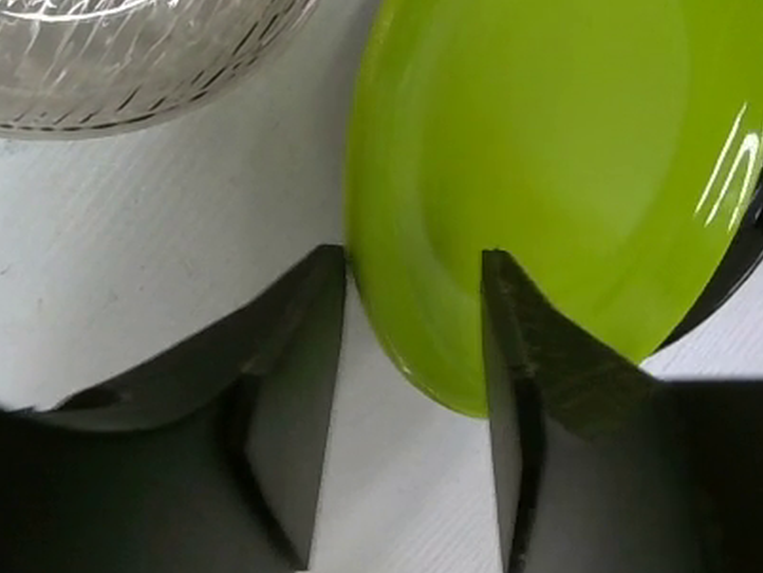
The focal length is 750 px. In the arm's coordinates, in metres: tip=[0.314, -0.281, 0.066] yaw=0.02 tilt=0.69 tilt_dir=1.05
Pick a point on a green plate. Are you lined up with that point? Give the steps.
Green plate: pixel (572, 71)
Where the gripper would land if lowered vertically: (376, 227)
Gap right in the image ≈ 0.059 m
Gap up in the image ≈ 0.030 m
Image right, in the arm's axes = (cos(yaw), sin(yaw)) = (cos(0.02), sin(0.02)) = (1.000, 0.020)
Image up, in the arm's axes = (-sin(yaw), cos(yaw)) = (-0.020, 1.000)
Move = gap right × image right + gap up × image up = 0.059 × (1.000, 0.020) + 0.030 × (-0.020, 1.000) = (0.058, 0.031) m
Goal = tip + move = (0.314, -0.281) + (0.058, 0.031) = (0.372, -0.250) m
Length of the move = √(0.058² + 0.031²) = 0.066 m
Lined up (within 0.02 m)? 0.066 ≥ 0.02, so no
